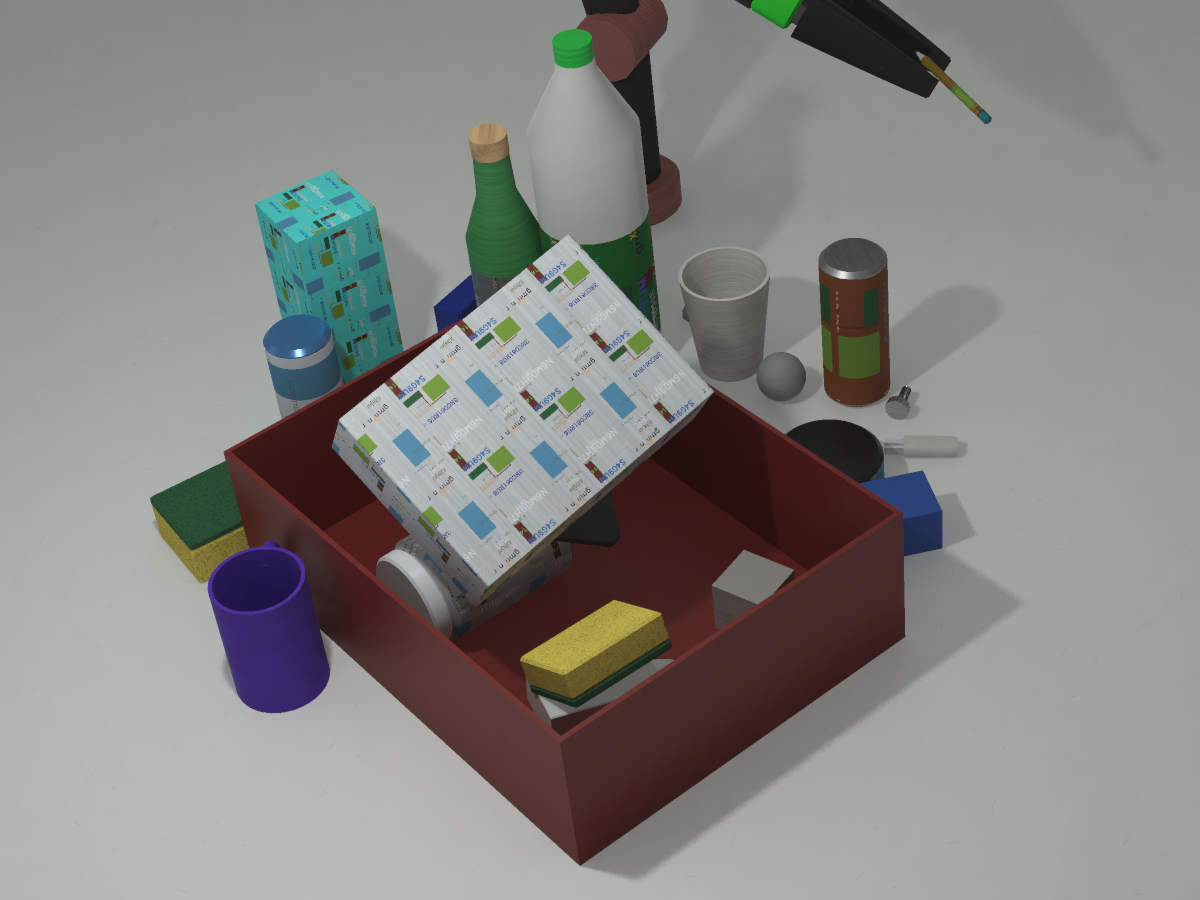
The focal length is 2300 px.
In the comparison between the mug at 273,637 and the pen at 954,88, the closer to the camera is the mug.
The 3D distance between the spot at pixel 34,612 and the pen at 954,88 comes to 0.8 m.
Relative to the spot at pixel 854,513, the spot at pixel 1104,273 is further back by 0.3 m.
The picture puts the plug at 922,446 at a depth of 1.8 m.
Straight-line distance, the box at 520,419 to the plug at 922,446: 0.4 m.
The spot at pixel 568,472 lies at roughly 1.6 m from the camera.
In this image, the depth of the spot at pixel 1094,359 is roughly 1.9 m.
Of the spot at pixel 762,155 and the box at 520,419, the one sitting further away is the spot at pixel 762,155.
